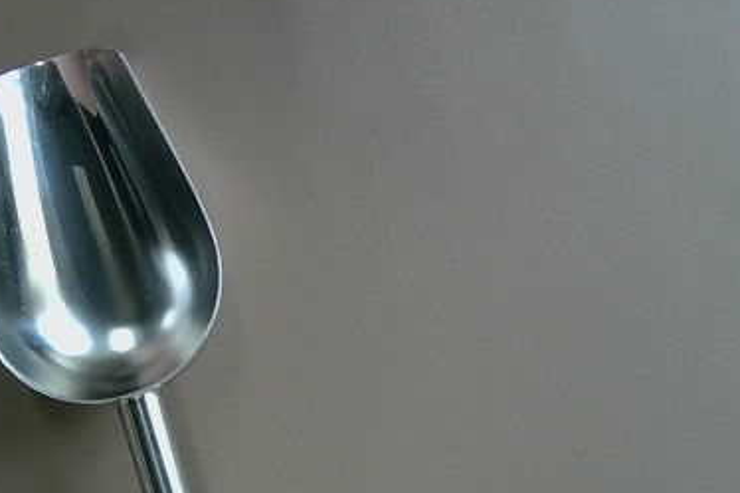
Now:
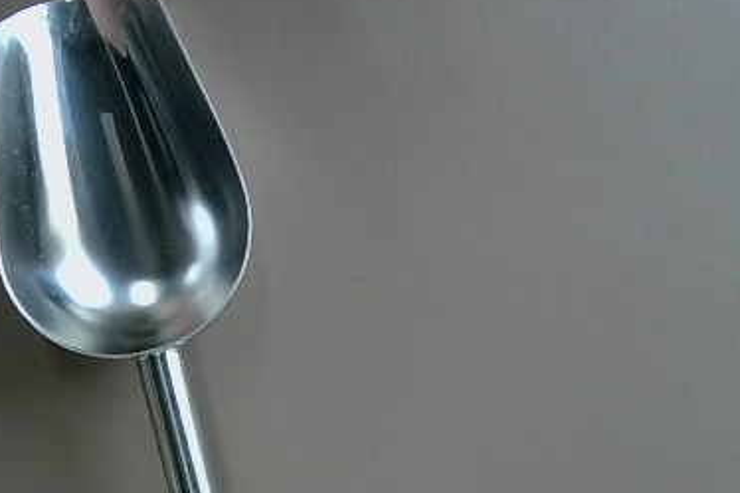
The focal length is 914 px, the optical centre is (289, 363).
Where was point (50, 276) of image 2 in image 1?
[31, 327]
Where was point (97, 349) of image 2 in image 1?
[80, 396]
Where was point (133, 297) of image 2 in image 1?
[112, 344]
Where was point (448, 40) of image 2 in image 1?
[402, 85]
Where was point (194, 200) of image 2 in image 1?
[166, 248]
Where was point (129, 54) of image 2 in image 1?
[99, 113]
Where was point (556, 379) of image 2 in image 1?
[525, 402]
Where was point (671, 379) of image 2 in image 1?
[636, 397]
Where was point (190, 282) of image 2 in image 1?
[167, 326]
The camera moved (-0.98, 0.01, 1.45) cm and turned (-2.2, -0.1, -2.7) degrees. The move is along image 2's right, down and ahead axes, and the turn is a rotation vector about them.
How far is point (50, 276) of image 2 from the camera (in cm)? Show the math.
Same point in image 1: (31, 327)
Lens distortion: small
Corrected for the turn = (31, 327) rotated by (2.2, 0.1, 2.7) degrees = (35, 280)
Shift in x = 35 - 50 = -15 px
Pixels from centre = 35 - 289 = -254 px
Depth = (focal length * move right - pixels from centre * move ahead) / shift = (914 * (-0.98) - (-254) * 1.45) / (-15) = (-895.72 - (-368.3)) / (-15) = -527.42 / (-15) = 35.2 cm
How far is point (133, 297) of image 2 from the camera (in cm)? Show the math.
Same point in image 1: (112, 344)
Lens distortion: small
Corrected for the turn = (112, 344) rotated by (2.2, 0.1, 2.7) degrees = (115, 301)
Shift in x = 115 - 133 = -18 px
Pixels from centre = 115 - 289 = -174 px
Depth = (focal length * move right - pixels from centre * move ahead) / shift = (914 * (-0.98) - (-174) * 1.45) / (-18) = (-895.72 - (-252.3)) / (-18) = -643.42 / (-18) = 35.7 cm
